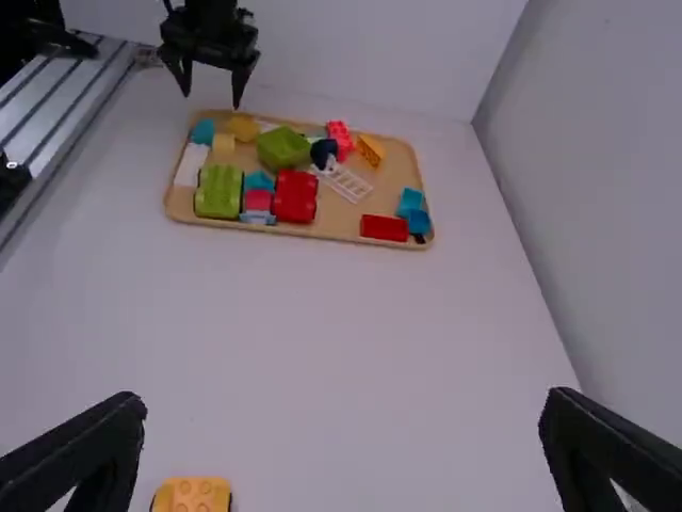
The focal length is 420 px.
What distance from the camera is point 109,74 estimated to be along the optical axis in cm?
66.4

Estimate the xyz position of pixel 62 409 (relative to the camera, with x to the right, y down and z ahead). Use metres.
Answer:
(-0.249, 0.132, 0.368)

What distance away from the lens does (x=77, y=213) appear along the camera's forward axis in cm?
51.1

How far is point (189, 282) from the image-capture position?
481 millimetres

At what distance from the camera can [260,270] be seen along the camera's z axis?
514mm

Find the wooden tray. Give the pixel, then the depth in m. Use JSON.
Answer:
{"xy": [319, 235], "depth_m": 0.564}

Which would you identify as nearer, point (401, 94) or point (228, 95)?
point (228, 95)

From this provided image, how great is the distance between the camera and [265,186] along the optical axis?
1.887ft

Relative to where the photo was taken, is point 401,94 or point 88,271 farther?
point 401,94

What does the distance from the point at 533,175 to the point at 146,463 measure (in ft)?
2.169

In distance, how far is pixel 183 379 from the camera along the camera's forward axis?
1.336ft

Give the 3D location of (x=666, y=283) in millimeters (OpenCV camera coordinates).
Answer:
(342, 23, 436)

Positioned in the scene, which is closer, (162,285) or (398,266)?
(162,285)

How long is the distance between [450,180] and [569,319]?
29.7 cm

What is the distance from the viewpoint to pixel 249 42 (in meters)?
0.500

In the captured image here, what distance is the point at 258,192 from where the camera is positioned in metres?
0.559

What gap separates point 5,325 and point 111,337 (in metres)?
0.098

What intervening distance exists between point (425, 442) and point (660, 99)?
0.459 meters
